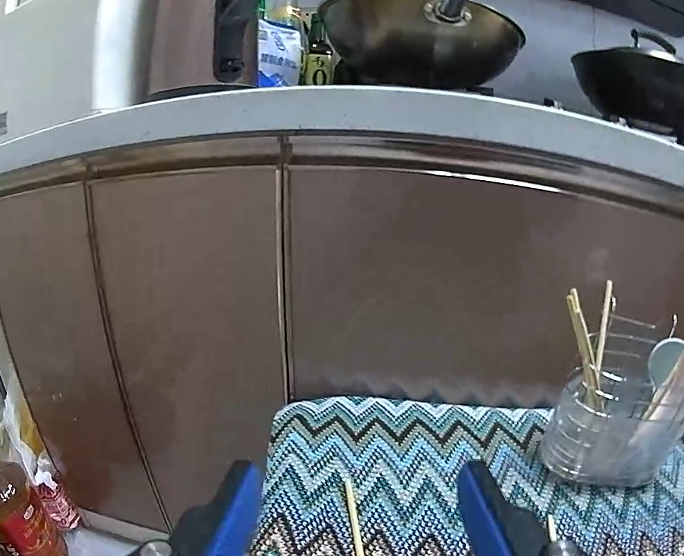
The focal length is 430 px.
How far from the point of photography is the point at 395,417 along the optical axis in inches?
17.67

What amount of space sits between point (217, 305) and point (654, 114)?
73.7 centimetres

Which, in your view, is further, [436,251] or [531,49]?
[531,49]

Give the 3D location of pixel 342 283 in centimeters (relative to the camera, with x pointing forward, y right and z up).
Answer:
(45.7, 0.1, -0.6)

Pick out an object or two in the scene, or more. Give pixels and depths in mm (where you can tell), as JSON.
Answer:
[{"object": "counter", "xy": [436, 118], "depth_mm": 381}, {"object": "wire utensil holder", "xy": [621, 438]}, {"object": "zigzag cloth", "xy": [422, 466], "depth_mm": 373}, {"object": "oil bottle", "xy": [15, 515], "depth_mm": 519}]

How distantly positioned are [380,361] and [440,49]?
0.446m

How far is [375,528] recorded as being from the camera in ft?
0.988

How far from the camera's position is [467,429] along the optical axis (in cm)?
42.7

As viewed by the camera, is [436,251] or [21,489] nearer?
[436,251]

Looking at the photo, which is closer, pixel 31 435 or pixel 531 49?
pixel 31 435

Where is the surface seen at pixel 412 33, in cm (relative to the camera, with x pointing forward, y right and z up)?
(52.7, 9.3, 34.9)

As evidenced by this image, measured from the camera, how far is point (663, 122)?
540 mm

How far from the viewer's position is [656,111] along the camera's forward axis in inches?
21.00

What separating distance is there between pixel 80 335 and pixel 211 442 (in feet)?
0.826

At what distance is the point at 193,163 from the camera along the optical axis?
1.429 ft

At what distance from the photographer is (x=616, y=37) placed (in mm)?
762

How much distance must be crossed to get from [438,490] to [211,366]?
1.043ft

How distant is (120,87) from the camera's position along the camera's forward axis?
0.458 meters
